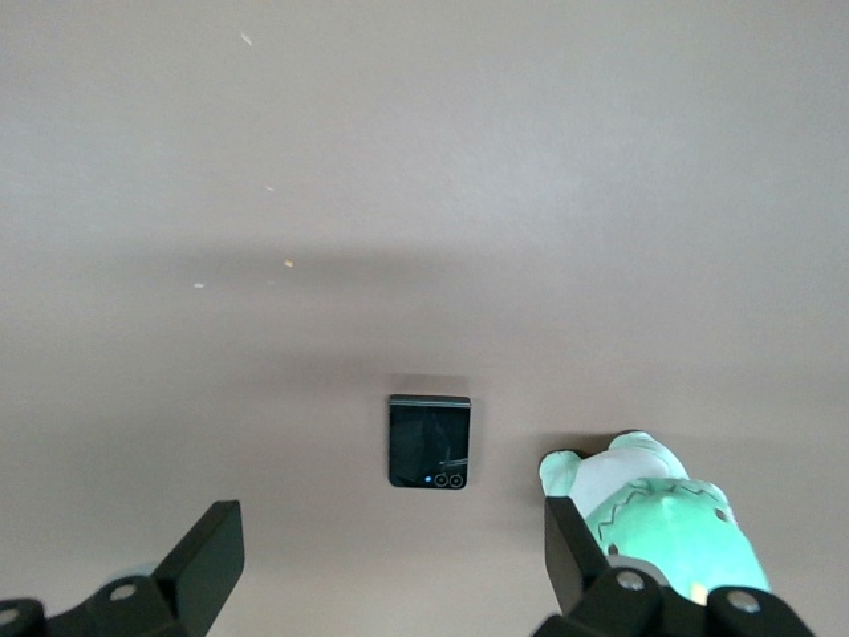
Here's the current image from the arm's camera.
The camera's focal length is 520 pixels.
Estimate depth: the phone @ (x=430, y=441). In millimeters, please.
I'd estimate 448 millimeters.

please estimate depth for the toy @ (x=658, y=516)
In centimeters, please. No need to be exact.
I'd estimate 30 centimeters.

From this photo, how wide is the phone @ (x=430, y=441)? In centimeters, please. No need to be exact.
About 7 centimeters, judging by the image.

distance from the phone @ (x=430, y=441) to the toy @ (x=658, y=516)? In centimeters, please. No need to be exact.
The distance is about 20 centimeters.

